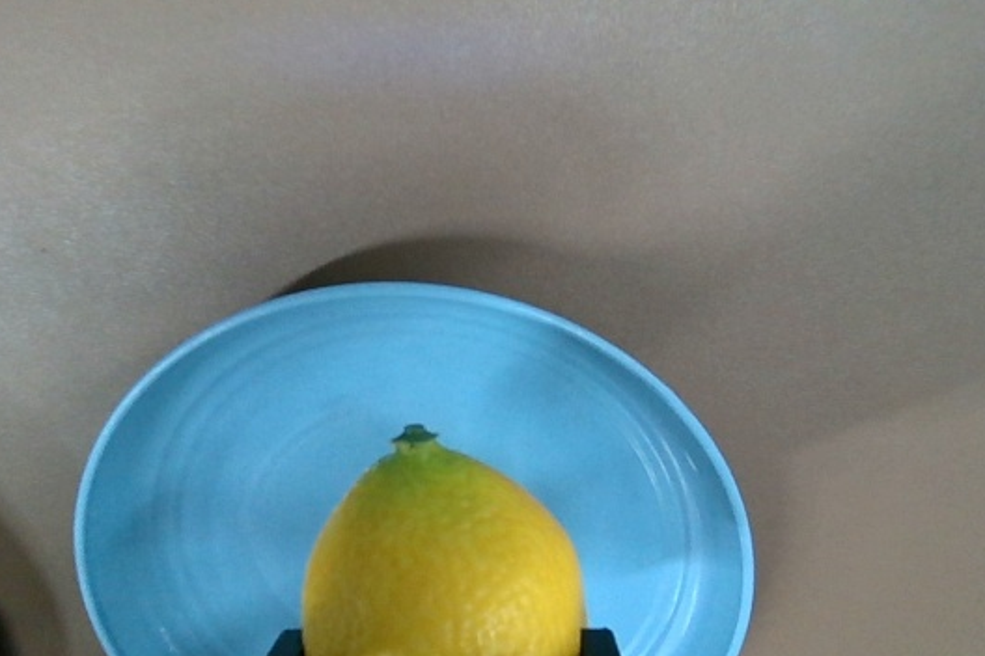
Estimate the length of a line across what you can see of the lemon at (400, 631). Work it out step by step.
Actual size ≈ 5.6 cm
Opposite edges: (303, 631), (579, 631)
Size in pixels = 579 − 303 = 276 px
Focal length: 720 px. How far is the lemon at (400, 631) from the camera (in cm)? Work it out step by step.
Depth = focal length × actual size ÷ size in pixels = 720 × 5.6 ÷ 276 = 14.6 cm
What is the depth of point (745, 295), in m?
0.202
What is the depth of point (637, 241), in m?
0.197
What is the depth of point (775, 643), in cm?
25.5
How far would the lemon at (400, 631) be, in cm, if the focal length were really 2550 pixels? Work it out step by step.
Depth = focal length × actual size ÷ size in pixels = 2550 × 5.6 ÷ 276 = 51.7 cm
